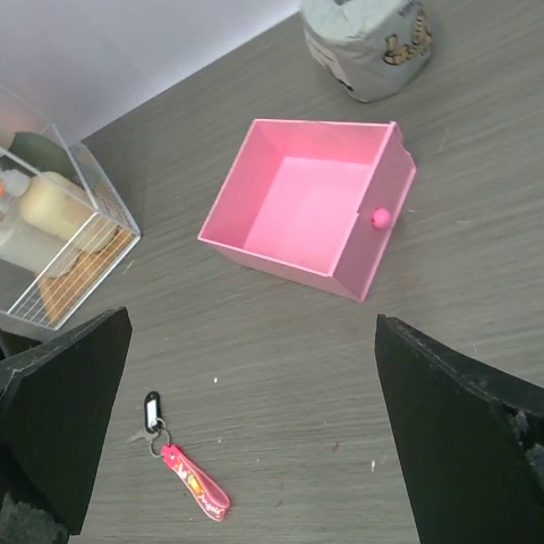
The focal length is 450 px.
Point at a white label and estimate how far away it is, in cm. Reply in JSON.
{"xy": [325, 57], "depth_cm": 45.7}
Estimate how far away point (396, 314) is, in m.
0.396
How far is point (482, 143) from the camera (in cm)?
41.0
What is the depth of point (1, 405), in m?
0.077
